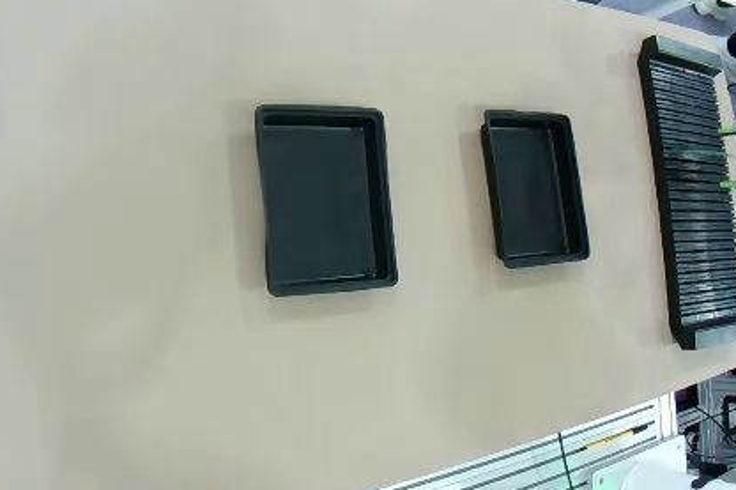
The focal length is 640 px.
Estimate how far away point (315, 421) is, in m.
0.646
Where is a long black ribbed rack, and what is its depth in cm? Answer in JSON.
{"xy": [678, 73], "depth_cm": 90.8}
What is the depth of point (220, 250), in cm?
60.2
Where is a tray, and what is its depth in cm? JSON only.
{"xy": [324, 179], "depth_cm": 65.3}
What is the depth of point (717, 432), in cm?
211.5
